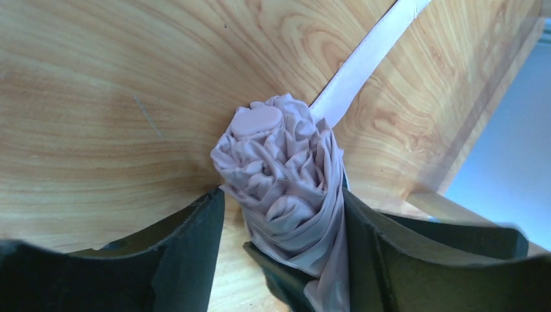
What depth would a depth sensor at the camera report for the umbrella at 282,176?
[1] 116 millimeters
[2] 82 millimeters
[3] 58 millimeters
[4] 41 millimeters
1
